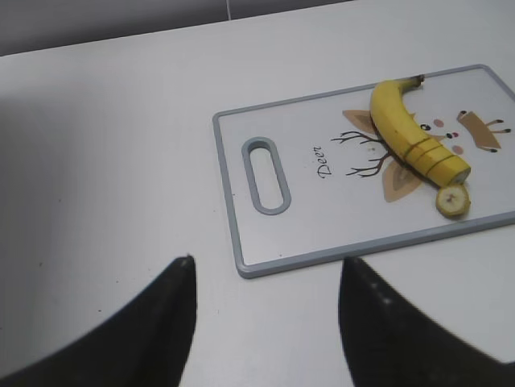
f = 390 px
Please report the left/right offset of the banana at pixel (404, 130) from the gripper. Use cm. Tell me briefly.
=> 14.3 cm right.
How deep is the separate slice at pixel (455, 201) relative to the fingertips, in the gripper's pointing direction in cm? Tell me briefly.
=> About 24.3 cm.
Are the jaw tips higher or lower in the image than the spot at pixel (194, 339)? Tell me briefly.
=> In the image, the jaw tips appear higher than the spot at pixel (194, 339).
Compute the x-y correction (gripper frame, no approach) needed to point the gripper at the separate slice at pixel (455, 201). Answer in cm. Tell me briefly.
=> Move the gripper 17.8 cm right and 7.6 cm down.
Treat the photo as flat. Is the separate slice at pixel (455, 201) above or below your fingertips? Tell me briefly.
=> The separate slice at pixel (455, 201) appears above the fingertips in the photo.
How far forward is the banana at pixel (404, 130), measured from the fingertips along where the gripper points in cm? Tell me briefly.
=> 30.0 cm from the fingertips.
